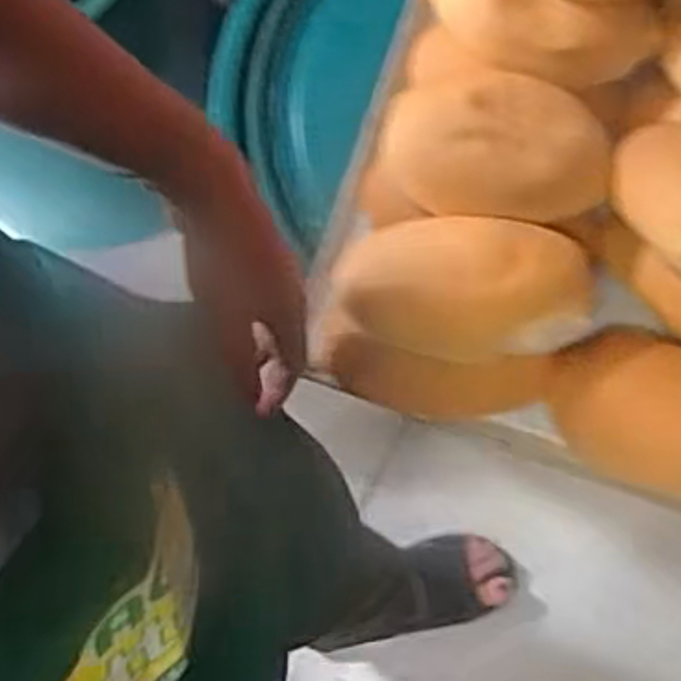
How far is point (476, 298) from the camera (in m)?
0.61
